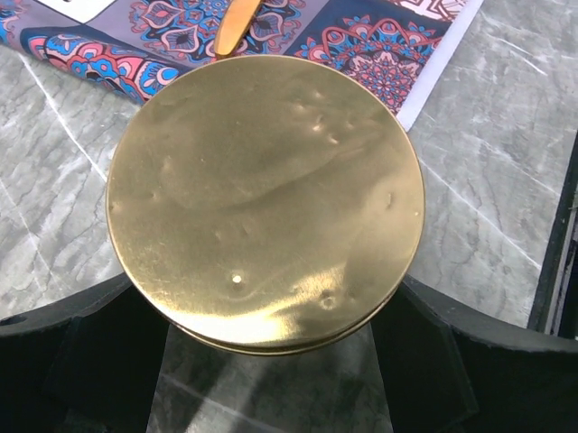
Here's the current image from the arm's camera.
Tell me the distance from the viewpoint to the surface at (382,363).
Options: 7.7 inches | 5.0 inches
5.0 inches
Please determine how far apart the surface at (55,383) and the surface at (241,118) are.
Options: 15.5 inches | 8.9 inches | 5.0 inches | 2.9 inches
2.9 inches
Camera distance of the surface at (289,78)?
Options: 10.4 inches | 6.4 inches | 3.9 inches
3.9 inches
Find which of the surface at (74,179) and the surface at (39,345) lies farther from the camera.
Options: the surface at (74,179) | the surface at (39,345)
the surface at (74,179)
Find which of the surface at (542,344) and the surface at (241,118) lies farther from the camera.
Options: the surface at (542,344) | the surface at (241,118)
the surface at (241,118)
